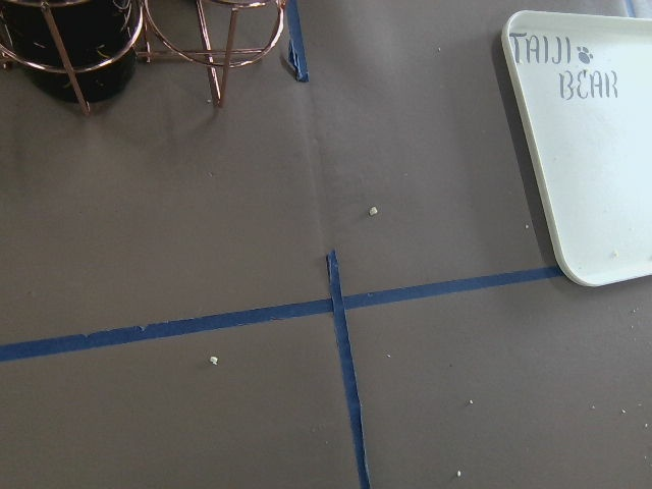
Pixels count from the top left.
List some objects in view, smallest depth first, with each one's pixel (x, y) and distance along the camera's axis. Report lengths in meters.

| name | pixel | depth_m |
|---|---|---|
| black cup | [93, 32] | 0.256 |
| copper wire rack | [150, 43] | 0.338 |
| white plastic tray | [583, 84] | 0.471 |

